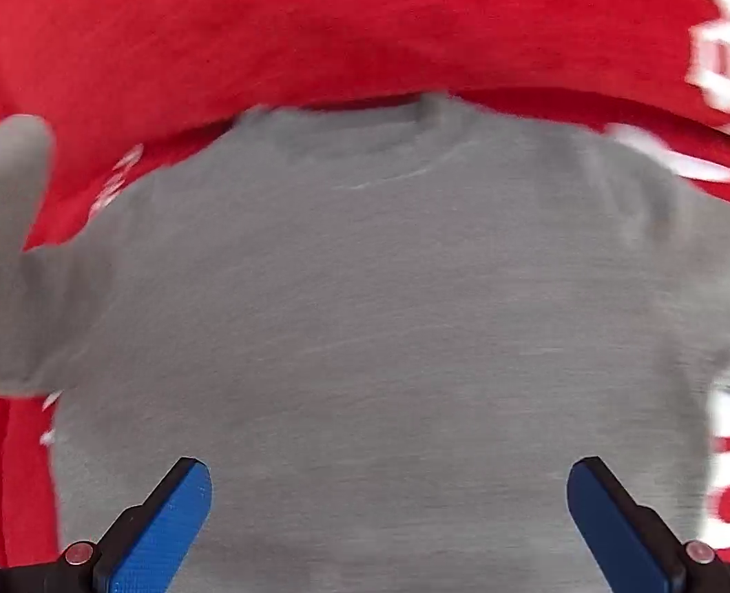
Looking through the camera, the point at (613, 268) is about 225 millimetres away.
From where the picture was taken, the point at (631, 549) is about 62 millimetres away.
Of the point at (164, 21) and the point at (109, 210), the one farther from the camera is the point at (109, 210).
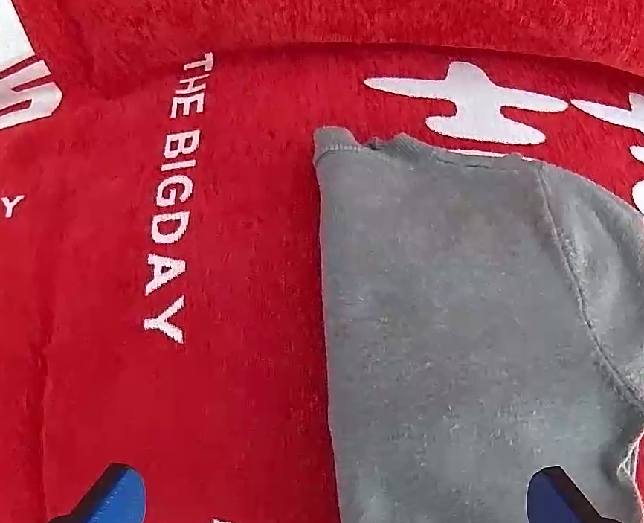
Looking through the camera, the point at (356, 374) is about 270 millimetres away.
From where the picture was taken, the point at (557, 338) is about 260 millimetres away.
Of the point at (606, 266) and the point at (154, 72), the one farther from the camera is the point at (154, 72).
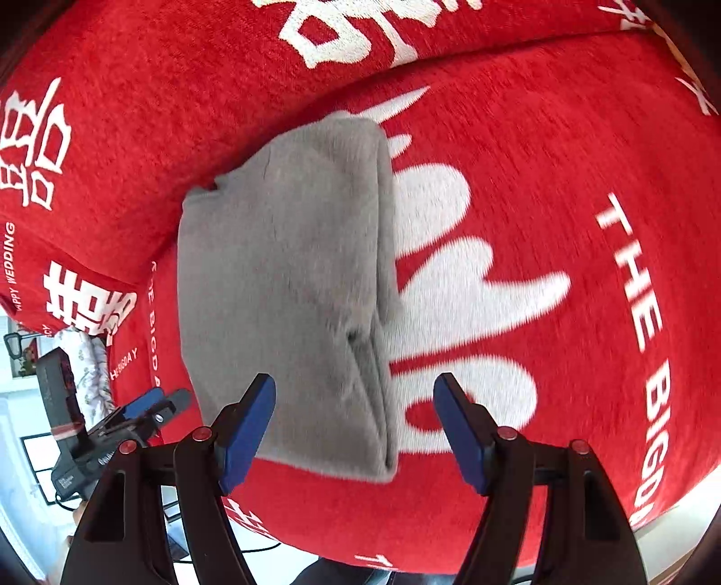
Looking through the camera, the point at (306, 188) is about 179 millimetres away.
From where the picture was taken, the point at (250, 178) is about 219 millimetres away.
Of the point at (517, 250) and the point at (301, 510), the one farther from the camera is the point at (301, 510).
